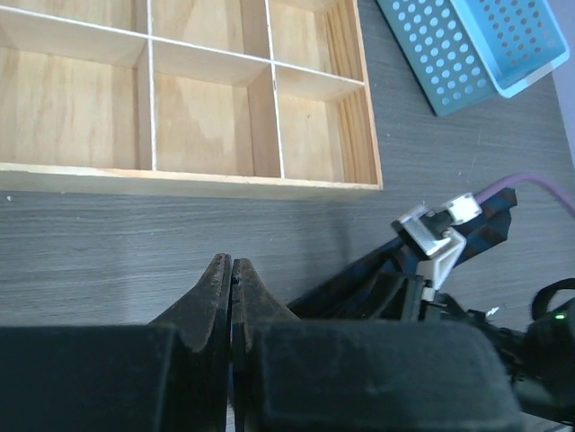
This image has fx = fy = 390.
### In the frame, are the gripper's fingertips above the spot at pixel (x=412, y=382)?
Yes

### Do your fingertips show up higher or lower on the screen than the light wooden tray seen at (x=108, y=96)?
Lower

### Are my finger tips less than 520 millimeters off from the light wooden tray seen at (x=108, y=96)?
Yes

